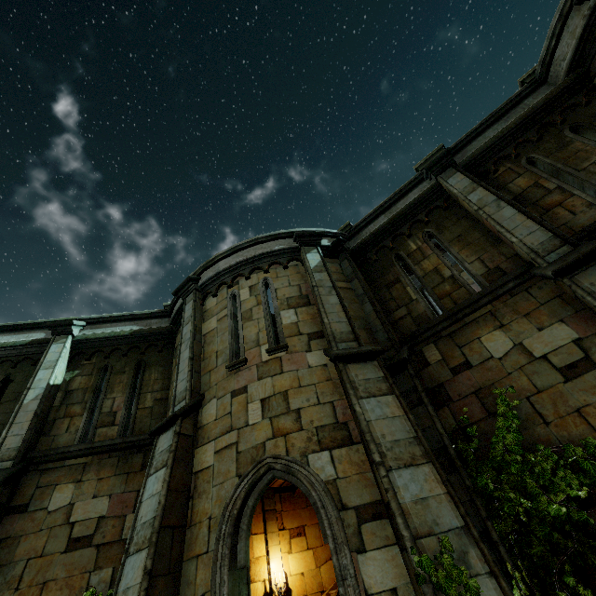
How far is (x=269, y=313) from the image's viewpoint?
777cm

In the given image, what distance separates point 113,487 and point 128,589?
121 inches

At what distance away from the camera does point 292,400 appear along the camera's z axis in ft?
19.1

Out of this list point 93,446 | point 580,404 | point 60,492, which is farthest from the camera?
point 93,446

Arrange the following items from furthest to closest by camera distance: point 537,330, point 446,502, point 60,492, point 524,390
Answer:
point 60,492 > point 537,330 > point 524,390 > point 446,502

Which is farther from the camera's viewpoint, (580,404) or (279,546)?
(279,546)

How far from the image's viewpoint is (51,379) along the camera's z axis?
27.4ft

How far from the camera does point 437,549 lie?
3.51m

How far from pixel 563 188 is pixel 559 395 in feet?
14.5

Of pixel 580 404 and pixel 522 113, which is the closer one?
pixel 580 404

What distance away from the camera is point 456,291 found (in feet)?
22.3

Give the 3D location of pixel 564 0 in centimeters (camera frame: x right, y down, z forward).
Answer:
(595, -664, 665)

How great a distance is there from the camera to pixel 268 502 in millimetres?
11797

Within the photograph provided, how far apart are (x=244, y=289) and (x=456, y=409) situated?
5860mm

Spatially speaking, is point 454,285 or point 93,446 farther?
point 93,446

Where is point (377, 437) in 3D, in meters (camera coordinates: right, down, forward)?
(1.23, 2.15, 4.59)

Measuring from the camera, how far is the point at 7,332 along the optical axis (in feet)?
32.1

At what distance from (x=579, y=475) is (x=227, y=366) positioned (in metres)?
6.14

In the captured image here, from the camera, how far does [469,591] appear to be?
3225 mm

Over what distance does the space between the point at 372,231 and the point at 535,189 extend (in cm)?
386

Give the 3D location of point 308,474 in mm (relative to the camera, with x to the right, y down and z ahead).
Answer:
(171, 2820, 4762)

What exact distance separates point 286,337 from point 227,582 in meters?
4.22

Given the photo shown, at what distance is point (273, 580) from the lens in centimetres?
1015
